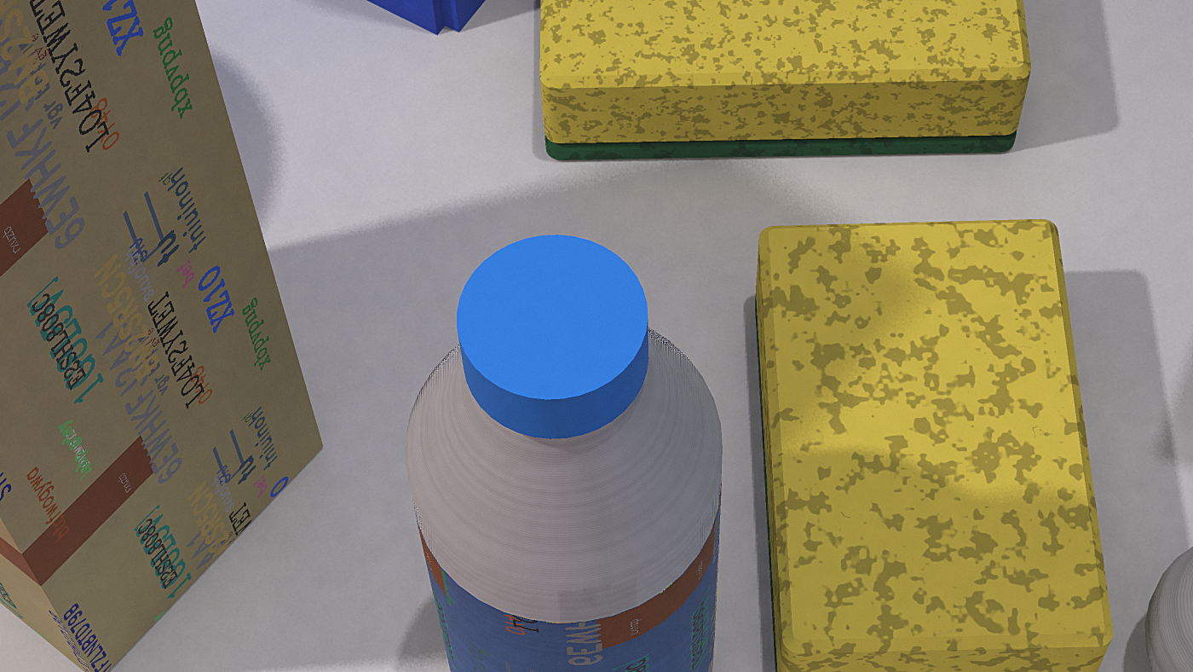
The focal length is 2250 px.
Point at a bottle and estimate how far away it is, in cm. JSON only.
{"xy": [567, 474], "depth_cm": 36.3}
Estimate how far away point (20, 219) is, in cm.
35.9
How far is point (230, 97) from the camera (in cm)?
55.1
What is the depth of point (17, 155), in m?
0.349
